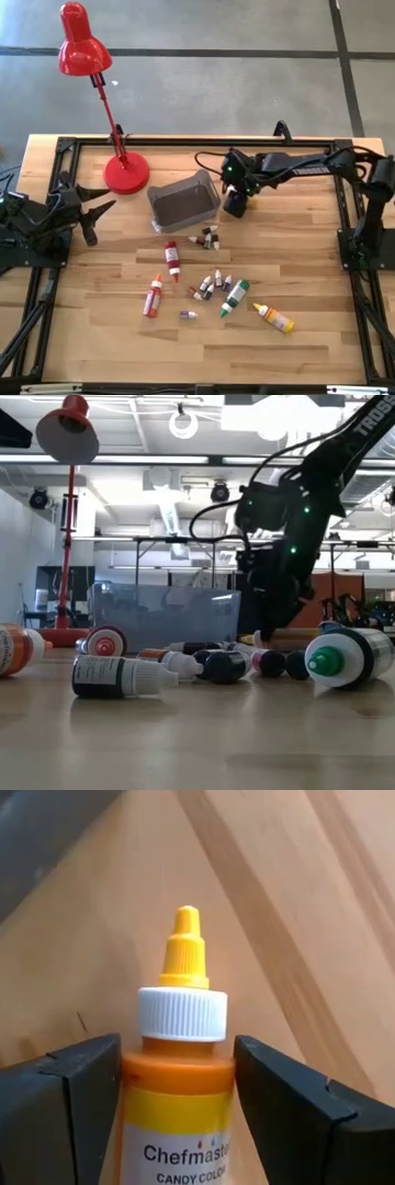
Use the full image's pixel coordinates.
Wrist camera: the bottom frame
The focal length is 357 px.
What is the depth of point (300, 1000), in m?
0.122
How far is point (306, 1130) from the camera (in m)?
0.066
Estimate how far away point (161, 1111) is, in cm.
9.1
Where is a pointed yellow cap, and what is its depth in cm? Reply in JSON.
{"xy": [184, 944], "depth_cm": 9.9}
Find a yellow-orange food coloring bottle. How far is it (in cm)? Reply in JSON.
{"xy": [177, 1063], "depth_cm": 9.1}
